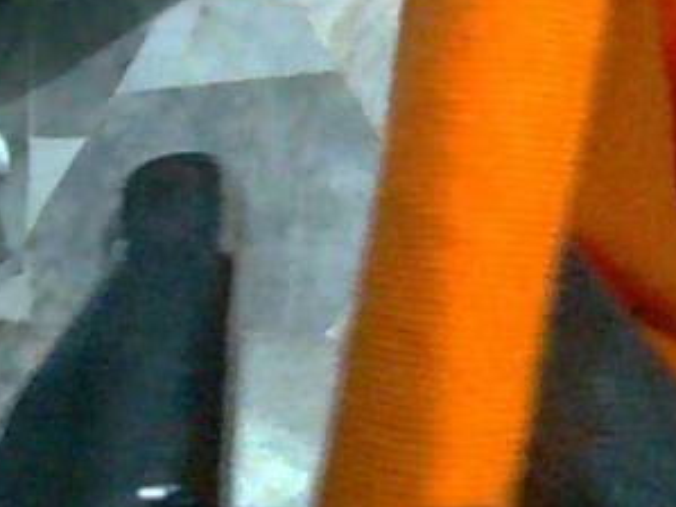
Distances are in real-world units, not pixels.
1. Give me the direct distance from the spot at (120,275) to the spot at (200,114). Tell me briefly.
Best guess: 101.7 cm.
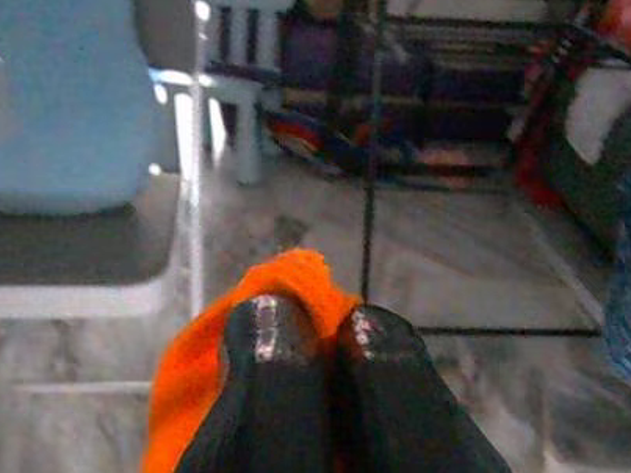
2. Give me the direct distance from the spot at (119,185) to the spot at (27,470). Tell me briefly.
Best guess: 47.0 cm.
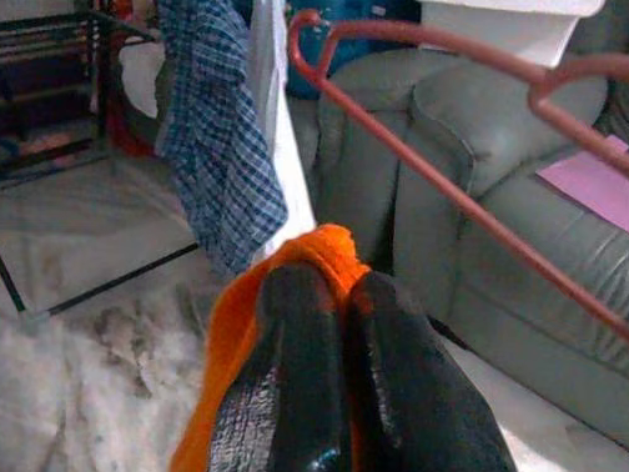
3. Give me the direct distance from the spot at (162,383) to the spot at (76,301). Tell me briefly.
Best guess: 31.9 cm.
